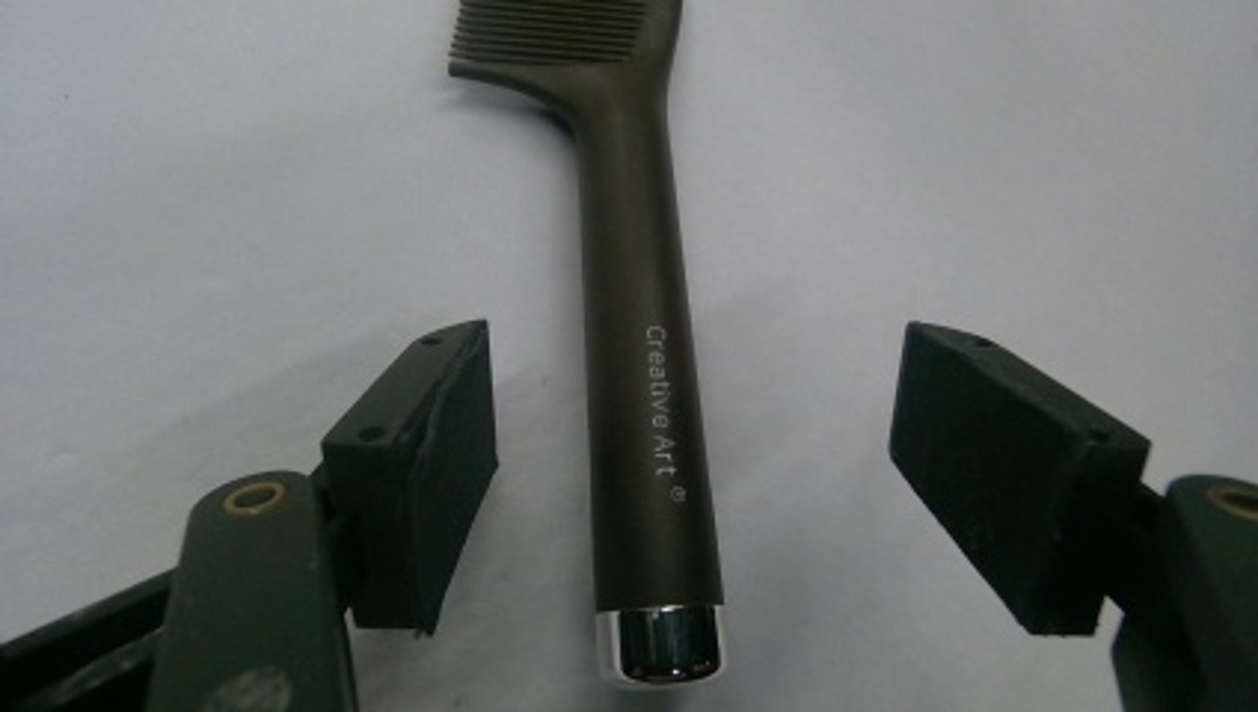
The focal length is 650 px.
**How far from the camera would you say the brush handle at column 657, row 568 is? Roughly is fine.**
It's 9 centimetres away.

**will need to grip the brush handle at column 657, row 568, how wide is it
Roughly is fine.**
About 2 centimetres across.

